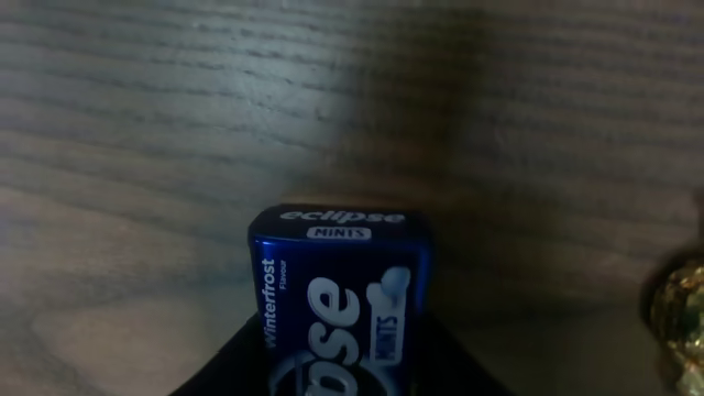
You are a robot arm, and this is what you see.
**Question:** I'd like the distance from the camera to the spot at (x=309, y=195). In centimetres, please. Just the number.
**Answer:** 9.3

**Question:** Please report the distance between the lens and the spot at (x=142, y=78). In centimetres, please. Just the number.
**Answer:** 8.9

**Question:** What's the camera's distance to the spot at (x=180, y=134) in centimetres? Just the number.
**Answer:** 9.2

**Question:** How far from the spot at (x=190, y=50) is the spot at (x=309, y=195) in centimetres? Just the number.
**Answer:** 4.5

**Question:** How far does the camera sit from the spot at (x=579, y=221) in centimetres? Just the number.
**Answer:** 9.0

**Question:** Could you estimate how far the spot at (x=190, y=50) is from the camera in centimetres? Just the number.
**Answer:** 8.7

